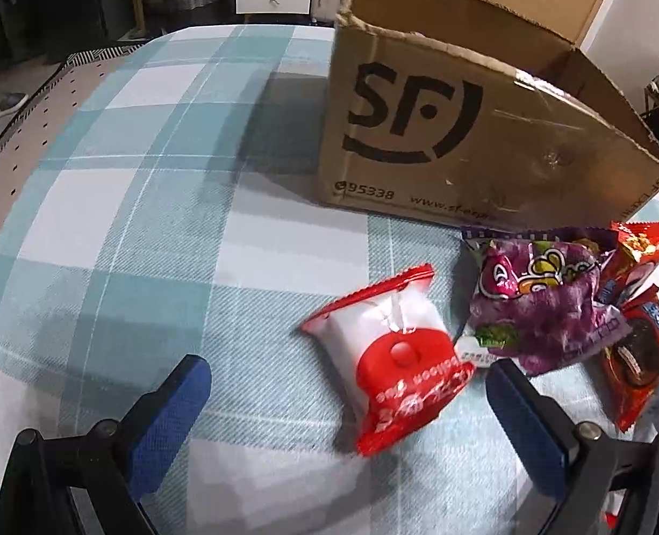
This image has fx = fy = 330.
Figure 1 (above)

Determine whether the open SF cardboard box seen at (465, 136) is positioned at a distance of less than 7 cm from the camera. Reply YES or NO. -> NO
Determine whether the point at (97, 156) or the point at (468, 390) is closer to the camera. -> The point at (468, 390)
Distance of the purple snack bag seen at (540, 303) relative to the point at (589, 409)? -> 11 cm
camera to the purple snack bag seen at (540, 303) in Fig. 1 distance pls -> 15 cm
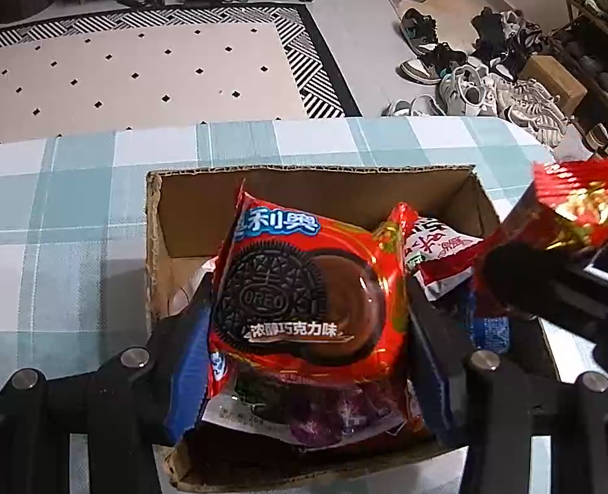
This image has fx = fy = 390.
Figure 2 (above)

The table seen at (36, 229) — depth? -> 31 cm
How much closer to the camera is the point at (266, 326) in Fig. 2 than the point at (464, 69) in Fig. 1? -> 2 cm
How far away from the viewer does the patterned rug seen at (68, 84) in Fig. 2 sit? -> 111 cm
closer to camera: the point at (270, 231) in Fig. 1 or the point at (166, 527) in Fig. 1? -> The point at (166, 527) in Fig. 1
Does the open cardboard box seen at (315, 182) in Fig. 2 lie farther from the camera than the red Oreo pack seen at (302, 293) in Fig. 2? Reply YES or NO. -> YES
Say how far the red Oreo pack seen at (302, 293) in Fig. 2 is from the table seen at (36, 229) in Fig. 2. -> 33 cm
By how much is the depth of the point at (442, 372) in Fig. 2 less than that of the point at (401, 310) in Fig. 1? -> 9 cm
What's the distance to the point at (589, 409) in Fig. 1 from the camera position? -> 16 cm
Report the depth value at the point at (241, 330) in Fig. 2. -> 10 cm
